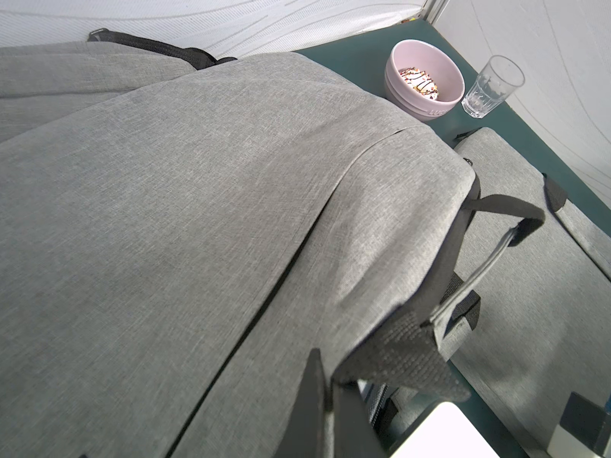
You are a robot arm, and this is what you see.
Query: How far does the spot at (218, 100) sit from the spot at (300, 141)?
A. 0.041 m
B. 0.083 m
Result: B
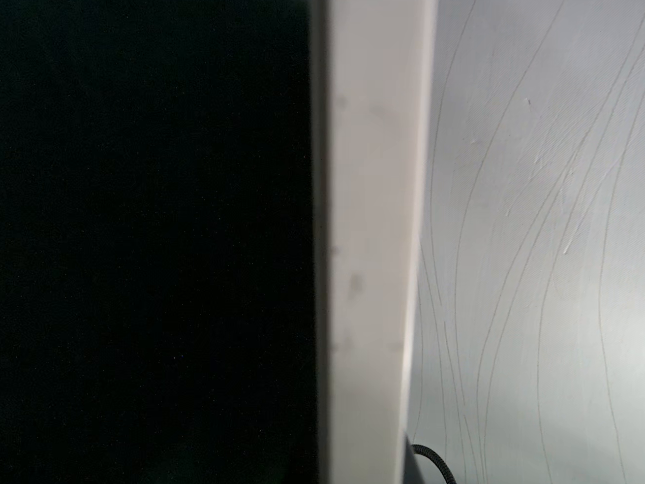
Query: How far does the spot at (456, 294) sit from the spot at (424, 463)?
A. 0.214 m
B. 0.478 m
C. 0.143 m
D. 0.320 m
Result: B
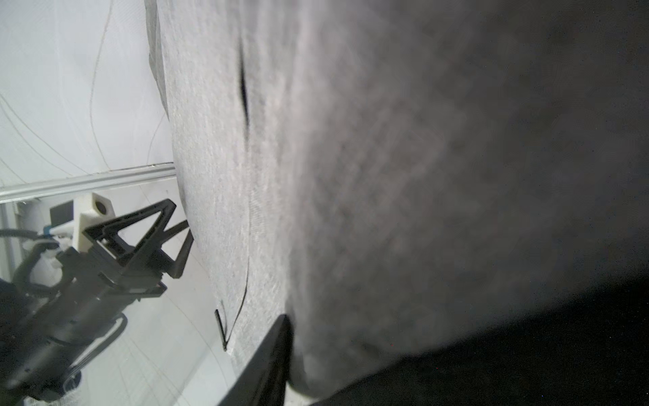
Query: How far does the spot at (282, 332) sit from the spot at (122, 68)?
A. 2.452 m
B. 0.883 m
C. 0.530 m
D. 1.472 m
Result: C
